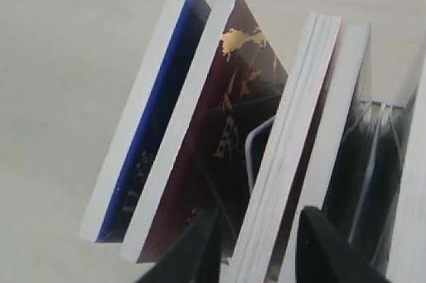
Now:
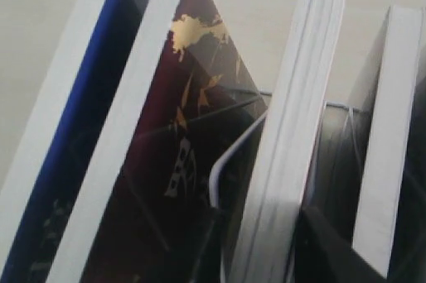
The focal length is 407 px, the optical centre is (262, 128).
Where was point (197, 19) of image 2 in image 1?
[241, 31]
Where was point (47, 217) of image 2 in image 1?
[139, 161]
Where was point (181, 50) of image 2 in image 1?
[228, 53]
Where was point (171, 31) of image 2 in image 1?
[221, 41]
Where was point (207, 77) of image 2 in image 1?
[248, 72]
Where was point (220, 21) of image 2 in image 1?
[259, 31]
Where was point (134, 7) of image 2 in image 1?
[199, 20]
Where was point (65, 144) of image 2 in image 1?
[151, 115]
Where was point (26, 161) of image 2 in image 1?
[127, 125]
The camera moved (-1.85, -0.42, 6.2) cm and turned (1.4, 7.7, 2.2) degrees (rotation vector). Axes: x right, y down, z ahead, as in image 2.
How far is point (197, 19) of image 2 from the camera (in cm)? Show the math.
In image 1: (241, 31)
Lens distortion: small
Without the rotation = (241, 31) rotated by (-1.4, -7.7, -2.2) degrees = (182, 42)
Parallax in y = 42 - 19 = 23 px
Pixels from centre = 42 - 128 = -86 px
Depth = (focal length * move down - pixels from centre * move ahead) / parallax = (407 * (-0.42) - (-86) * 6.2) / 23 = (-170.94 - (-533.2)) / 23 = 362.26 / 23 = 15.8 cm
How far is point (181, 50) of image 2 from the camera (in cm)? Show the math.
In image 1: (228, 53)
Lens distortion: small
Without the rotation = (228, 53) rotated by (-1.4, -7.7, -2.2) degrees = (169, 64)
Parallax in y = 64 - 50 = 14 px
Pixels from centre = 64 - 128 = -64 px
Depth = (focal length * move down - pixels from centre * move ahead) / parallax = (407 * (-0.42) - (-64) * 6.2) / 14 = (-170.94 - (-396.8)) / 14 = 225.86 / 14 = 16.1 cm
